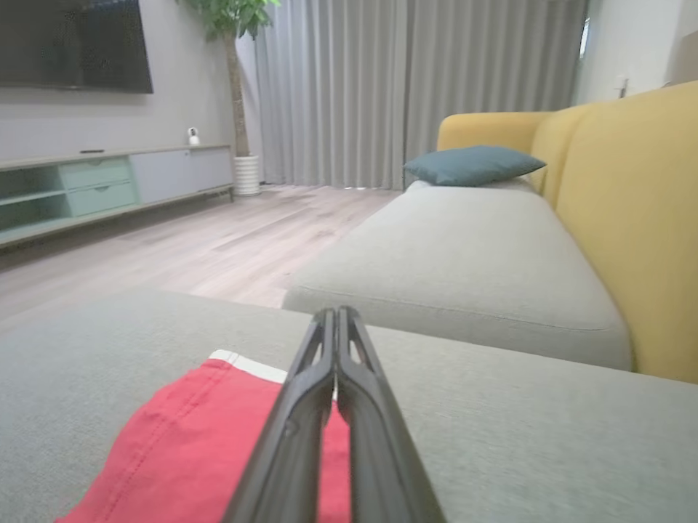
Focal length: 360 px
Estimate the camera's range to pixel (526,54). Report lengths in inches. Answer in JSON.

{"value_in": 124.4}

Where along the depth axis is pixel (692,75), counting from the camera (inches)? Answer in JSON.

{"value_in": 47.6}

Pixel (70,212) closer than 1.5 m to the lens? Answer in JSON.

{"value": false}

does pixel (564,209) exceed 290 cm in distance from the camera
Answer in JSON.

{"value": false}

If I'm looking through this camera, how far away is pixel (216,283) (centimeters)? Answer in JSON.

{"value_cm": 149.4}

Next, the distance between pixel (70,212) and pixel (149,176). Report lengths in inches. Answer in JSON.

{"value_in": 22.5}

